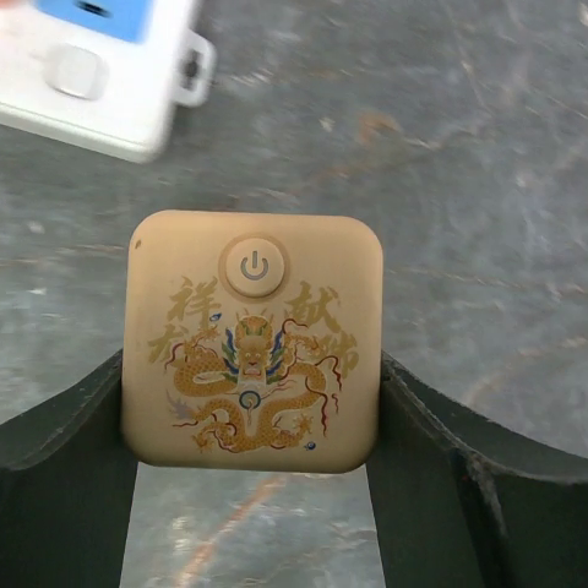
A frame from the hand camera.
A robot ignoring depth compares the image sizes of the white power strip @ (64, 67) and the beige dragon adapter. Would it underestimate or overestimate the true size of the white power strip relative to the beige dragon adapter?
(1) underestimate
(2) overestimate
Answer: (1)
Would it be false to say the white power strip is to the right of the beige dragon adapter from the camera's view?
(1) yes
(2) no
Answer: (1)
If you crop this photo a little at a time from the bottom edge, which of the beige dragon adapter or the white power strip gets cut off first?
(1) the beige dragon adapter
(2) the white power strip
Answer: (1)
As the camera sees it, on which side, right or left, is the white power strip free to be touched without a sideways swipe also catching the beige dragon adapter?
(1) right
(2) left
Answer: (2)
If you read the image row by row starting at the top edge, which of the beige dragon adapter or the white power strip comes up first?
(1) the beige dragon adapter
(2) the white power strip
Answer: (2)
